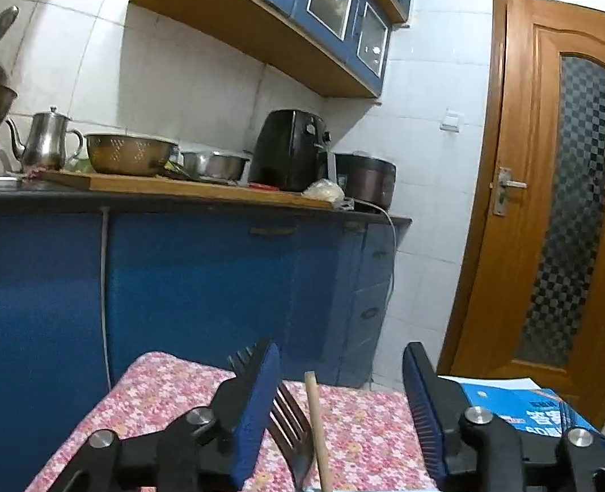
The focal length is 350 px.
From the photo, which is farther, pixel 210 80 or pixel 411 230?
pixel 411 230

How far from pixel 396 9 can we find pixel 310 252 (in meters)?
1.218

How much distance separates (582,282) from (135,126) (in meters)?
1.635

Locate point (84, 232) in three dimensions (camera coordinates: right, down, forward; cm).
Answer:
(-28.8, -2.1, 39.4)

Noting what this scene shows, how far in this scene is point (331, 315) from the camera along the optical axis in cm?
105.0

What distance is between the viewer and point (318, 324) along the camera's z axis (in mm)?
999

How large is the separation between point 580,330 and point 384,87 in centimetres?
137.0

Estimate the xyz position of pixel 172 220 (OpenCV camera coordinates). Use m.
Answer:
(-0.203, -0.040, 0.515)

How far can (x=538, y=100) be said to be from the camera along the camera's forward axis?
1.033 m

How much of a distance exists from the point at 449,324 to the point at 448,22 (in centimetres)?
138.9

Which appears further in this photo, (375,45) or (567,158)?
(375,45)

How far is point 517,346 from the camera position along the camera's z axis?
1.141 metres

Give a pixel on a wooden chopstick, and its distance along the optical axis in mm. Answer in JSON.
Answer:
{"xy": [324, 484], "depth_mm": 117}

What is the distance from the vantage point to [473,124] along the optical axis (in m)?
1.276

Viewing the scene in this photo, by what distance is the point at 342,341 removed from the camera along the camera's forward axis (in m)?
1.156

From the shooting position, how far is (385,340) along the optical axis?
151.8cm

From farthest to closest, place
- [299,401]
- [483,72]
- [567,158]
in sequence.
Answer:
[483,72]
[567,158]
[299,401]

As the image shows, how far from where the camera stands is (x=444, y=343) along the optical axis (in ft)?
4.420

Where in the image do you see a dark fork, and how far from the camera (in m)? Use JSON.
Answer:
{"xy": [289, 428], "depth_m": 0.115}

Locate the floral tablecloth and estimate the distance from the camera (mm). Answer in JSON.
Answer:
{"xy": [164, 411], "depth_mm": 302}
